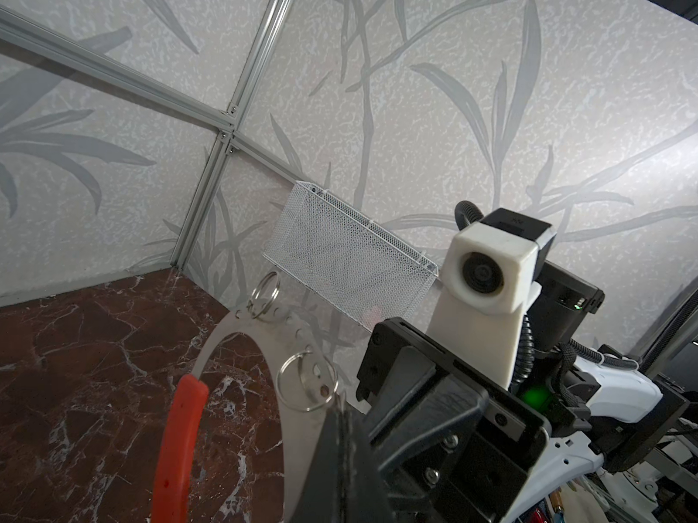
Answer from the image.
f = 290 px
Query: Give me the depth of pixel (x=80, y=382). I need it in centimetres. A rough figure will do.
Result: 43 cm.
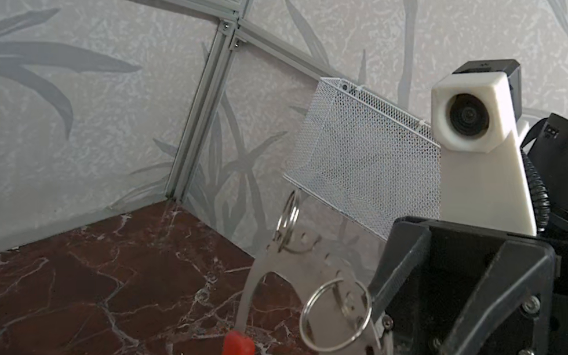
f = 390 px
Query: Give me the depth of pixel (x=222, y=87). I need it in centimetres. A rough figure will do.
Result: 87 cm.
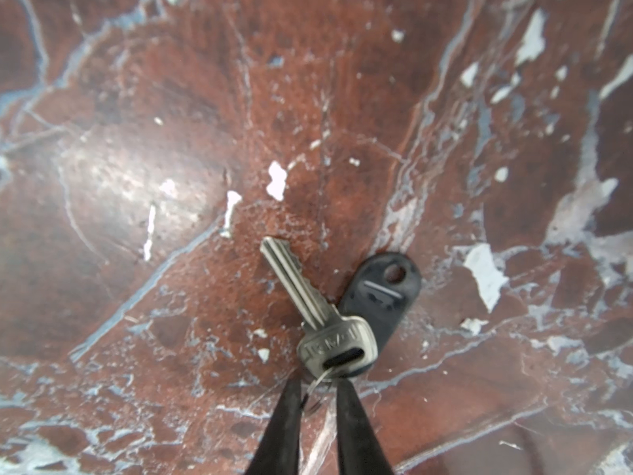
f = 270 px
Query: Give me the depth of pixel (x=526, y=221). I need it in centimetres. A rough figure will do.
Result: 8 cm.
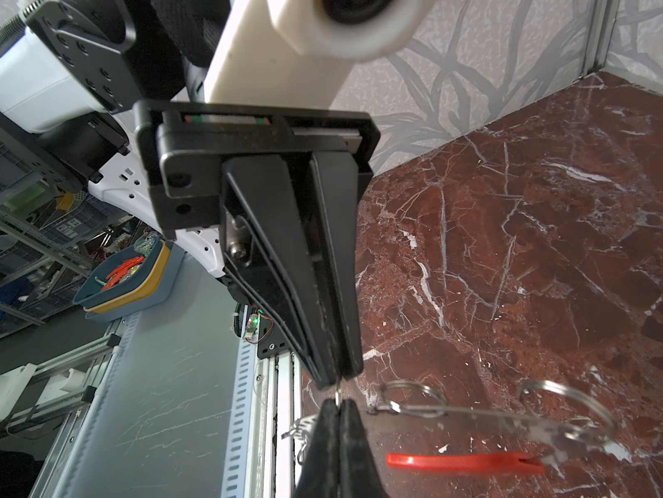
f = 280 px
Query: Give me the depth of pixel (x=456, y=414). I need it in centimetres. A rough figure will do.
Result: 33 cm.
